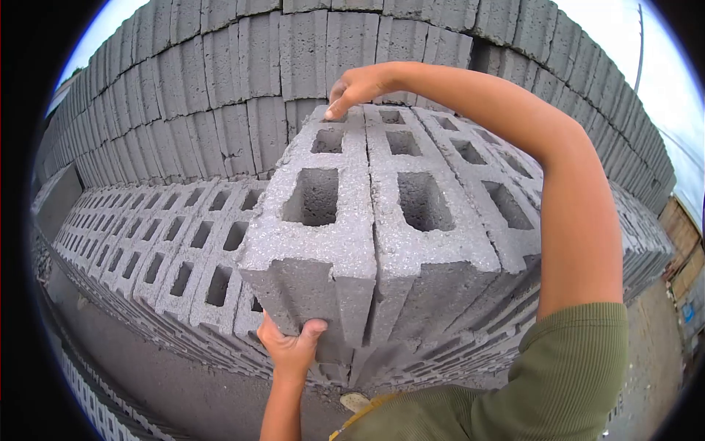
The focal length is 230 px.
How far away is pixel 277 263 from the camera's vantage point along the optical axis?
141 millimetres

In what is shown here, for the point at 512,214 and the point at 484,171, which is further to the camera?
the point at 484,171

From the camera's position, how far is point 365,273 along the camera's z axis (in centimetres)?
14.0

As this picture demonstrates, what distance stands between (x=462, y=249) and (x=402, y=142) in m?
0.221

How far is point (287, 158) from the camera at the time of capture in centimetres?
22.9

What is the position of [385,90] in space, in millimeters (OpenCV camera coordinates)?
(10, -163, 237)

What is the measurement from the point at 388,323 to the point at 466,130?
0.351 metres

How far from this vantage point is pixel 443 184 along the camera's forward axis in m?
0.222

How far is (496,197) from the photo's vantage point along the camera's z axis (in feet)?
0.881

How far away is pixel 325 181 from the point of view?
23.2 centimetres

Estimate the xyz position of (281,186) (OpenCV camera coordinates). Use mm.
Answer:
(-87, -35, 190)

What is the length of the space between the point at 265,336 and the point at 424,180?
250mm

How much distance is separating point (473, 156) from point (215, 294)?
51.2 cm

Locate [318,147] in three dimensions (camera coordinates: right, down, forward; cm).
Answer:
(-8.9, -11.6, 31.9)

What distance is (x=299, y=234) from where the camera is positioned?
15.3cm

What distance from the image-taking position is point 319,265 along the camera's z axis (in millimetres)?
145

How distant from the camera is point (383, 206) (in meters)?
0.188

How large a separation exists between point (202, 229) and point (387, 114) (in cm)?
47.8

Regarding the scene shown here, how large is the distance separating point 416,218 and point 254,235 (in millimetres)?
196
